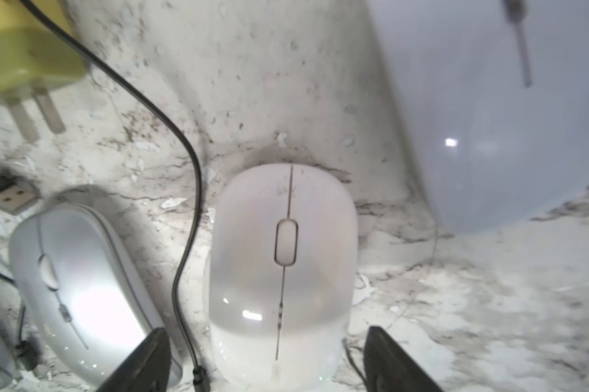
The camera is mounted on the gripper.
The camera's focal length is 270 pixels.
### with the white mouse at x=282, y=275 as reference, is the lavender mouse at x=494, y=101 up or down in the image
up

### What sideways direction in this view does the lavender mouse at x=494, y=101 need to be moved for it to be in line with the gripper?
left

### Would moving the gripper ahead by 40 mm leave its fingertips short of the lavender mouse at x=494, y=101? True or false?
false

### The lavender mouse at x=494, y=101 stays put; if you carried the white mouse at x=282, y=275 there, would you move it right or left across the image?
right

